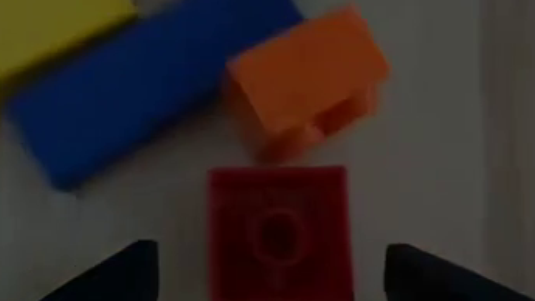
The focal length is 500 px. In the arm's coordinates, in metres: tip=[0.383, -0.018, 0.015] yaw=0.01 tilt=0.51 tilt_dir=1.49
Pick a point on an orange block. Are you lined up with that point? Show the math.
Orange block: pixel (310, 75)
Going straight down, the gripper lands at: (277, 261)
Offset right in the image ≈ 0.006 m
Offset up in the image ≈ 0.040 m
Image right, in the arm's axes = (cos(yaw), sin(yaw)) = (cos(0.01), sin(0.01)) = (1.000, 0.010)
Image up, in the arm's axes = (-sin(yaw), cos(yaw)) = (-0.010, 1.000)
Move = offset right · image right + offset up · image up = 0.006 · (1.000, 0.010) + 0.040 · (-0.010, 1.000) = (0.006, 0.040) m
Goal = tip + move = (0.383, -0.018) + (0.006, 0.040) = (0.389, 0.022) m
Length of the move = √(0.006² + 0.040²) = 0.040 m
Lined up (within 0.02 m)? 0.040 ≥ 0.02, so no
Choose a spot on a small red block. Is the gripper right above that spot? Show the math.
Small red block: pixel (279, 236)
Going straight down, the gripper lands at: (277, 261)
Offset right in the image ≈ 0.001 m
Offset up in the image ≈ 0.005 m
Image right, in the arm's axes = (cos(yaw), sin(yaw)) = (cos(0.01), sin(0.01)) = (1.000, 0.010)
Image up, in the arm's axes = (-sin(yaw), cos(yaw)) = (-0.010, 1.000)
Move = offset right · image right + offset up · image up = 0.001 · (1.000, 0.010) + 0.005 · (-0.010, 1.000) = (0.001, 0.005) m
Goal = tip + move = (0.383, -0.018) + (0.001, 0.005) = (0.384, -0.013) m
Length of the move = √(0.001² + 0.005²) = 0.005 m
Lined up (within 0.02 m)? 0.005 < 0.02, so yes
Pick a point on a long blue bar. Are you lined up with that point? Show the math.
Long blue bar: pixel (151, 69)
Going straight down, the gripper lands at: (277, 261)
Offset right in the image ≈ -0.030 m
Offset up in the image ≈ 0.046 m
Image right, in the arm's axes = (cos(yaw), sin(yaw)) = (cos(0.01), sin(0.01)) = (1.000, 0.010)
Image up, in the arm's axes = (-sin(yaw), cos(yaw)) = (-0.010, 1.000)
Move = offset right · image right + offset up · image up = -0.030 · (1.000, 0.010) + 0.046 · (-0.010, 1.000) = (-0.030, 0.046) m
Goal = tip + move = (0.383, -0.018) + (-0.030, 0.046) = (0.353, 0.028) m
Length of the move = √((-0.030)² + 0.046²) = 0.055 m
Lined up (within 0.02 m)? 0.055 ≥ 0.02, so no
